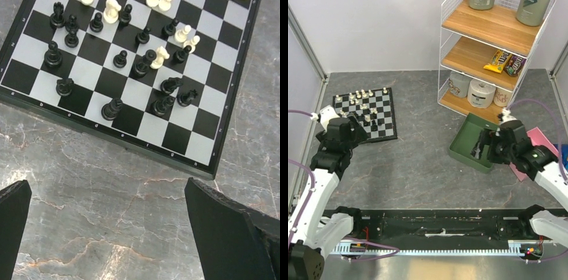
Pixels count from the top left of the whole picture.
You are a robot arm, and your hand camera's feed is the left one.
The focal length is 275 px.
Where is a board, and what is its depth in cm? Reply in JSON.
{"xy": [173, 136], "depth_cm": 32.4}
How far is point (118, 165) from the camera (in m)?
0.323
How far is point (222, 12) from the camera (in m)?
0.358
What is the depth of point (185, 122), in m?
0.329
